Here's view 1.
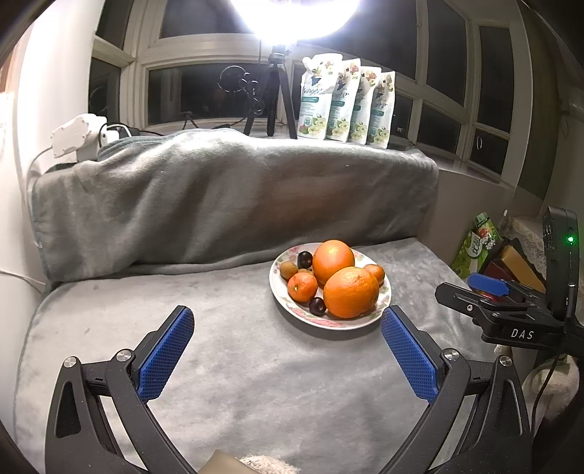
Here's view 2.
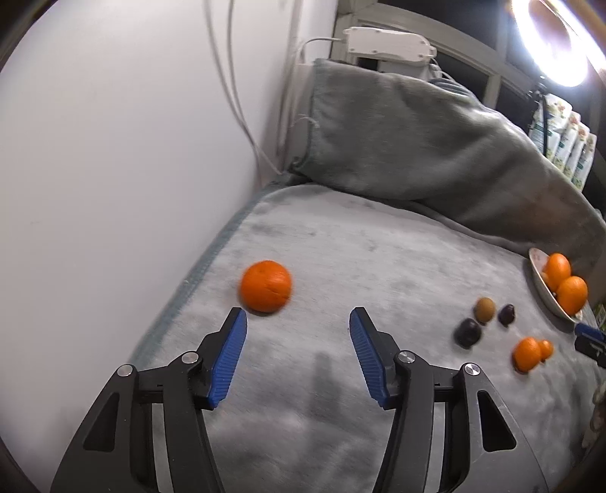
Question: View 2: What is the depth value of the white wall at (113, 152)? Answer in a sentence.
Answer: The white wall at (113, 152) has a depth from the camera of 8.2 centimetres.

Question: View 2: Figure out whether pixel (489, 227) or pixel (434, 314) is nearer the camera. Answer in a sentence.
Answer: Measured from the camera, the closer of pixel (434, 314) and pixel (489, 227) is pixel (434, 314).

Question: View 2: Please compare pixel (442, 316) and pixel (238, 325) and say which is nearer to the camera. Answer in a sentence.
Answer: Comparing pixel (442, 316) and pixel (238, 325), the smaller distance from the camera belongs to pixel (238, 325).

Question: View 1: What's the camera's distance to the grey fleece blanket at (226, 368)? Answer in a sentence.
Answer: Measured from the camera, the grey fleece blanket at (226, 368) is 21.6 centimetres away.

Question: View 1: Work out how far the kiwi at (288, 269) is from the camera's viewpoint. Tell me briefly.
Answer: The scene depth at the kiwi at (288, 269) is 31.4 centimetres.

